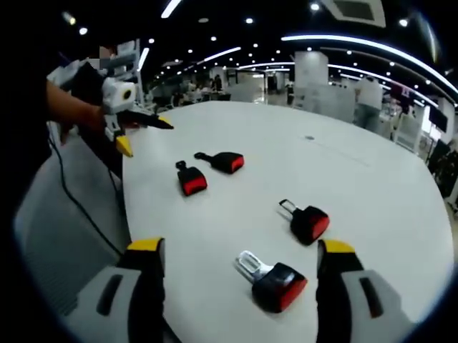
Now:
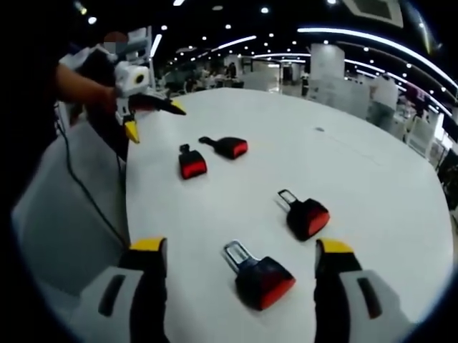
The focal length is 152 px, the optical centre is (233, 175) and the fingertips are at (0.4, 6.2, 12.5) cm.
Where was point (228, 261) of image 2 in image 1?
[241, 271]
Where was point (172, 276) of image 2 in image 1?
[186, 287]
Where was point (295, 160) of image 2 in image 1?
[290, 170]
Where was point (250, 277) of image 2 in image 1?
[265, 284]
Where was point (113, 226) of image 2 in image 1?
[113, 244]
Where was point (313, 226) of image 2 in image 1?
[316, 230]
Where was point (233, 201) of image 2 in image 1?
[237, 214]
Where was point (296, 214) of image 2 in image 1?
[298, 222]
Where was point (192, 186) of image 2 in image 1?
[194, 203]
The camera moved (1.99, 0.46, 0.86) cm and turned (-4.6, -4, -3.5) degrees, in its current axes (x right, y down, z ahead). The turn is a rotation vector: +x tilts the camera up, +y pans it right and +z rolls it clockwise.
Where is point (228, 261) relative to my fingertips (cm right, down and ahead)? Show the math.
In image 1: (241, 271)
Lens distortion: significant, but it mostly cancels in the depth
Without the rotation = (241, 271) rotated by (4.6, 4, 3.5) degrees = (246, 256)
Disparity in x = 246 − 228 = 18 px
Pixels from centre = 246 − 233 = 13 px
Depth = (focal length × move right − pixels from centre × move ahead) ÷ disparity = (152 × 1.99 − 13 × 0.86) ÷ 18 = (302.48 − 11.18) ÷ 18 = 291.3 ÷ 18 = 16.2 cm
Right of the camera ≈ -0.6 cm
Down from the camera ≈ 10.4 cm
Offset = (right, down, depth) − fingertips = (-0.6, 10.4, 16.2) − (0.4, 6.2, 12.5) = (-1.0, 4.2, 3.7) cm
Between the fingers? no
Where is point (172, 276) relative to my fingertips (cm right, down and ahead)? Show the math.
In image 1: (186, 287)
Lens distortion: too large to triangulate
Depth by eye ≈ 14.2 cm
Right of the camera ≈ -7.4 cm
Down from the camera ≈ 12.2 cm
Offset = (right, down, depth) − fingertips = (-7.4, 12.2, 14.2) − (0.4, 6.2, 12.5) = (-7.8, 6.0, 1.7) cm
Between the fingers? no
